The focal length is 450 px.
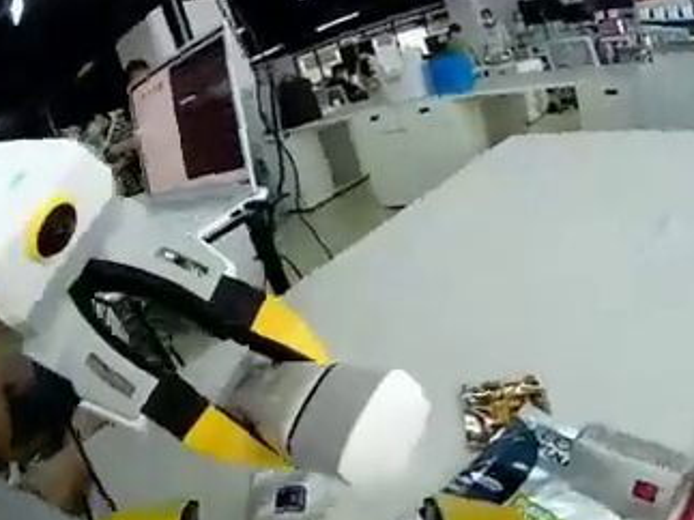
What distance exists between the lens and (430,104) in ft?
8.913

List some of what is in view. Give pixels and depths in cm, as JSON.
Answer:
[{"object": "small white sachet", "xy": [286, 499], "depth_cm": 27.9}, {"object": "white tube", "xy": [624, 475], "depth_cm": 19.6}, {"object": "white table", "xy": [641, 258], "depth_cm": 41.5}, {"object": "gold foil packet", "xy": [499, 409], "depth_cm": 29.7}]

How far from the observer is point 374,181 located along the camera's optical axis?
3.350 metres

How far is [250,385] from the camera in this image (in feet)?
0.645

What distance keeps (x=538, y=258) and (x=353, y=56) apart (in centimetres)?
521.5

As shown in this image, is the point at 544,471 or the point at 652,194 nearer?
the point at 544,471

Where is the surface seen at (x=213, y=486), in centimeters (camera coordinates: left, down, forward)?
(10.2, 17.5, 30.8)

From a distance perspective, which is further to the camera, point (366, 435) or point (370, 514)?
point (370, 514)

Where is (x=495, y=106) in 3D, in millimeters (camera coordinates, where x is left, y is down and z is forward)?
(-1075, -1120, 3026)

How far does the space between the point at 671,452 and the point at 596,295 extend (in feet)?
0.712

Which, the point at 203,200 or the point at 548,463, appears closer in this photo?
the point at 548,463

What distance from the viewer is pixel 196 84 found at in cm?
60.1

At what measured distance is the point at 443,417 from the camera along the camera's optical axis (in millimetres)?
312

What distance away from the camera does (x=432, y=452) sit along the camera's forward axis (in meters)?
0.285

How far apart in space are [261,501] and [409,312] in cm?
25.0

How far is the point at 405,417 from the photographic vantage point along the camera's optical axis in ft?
0.433

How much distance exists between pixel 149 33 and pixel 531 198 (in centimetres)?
463.3

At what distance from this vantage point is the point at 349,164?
407.0cm
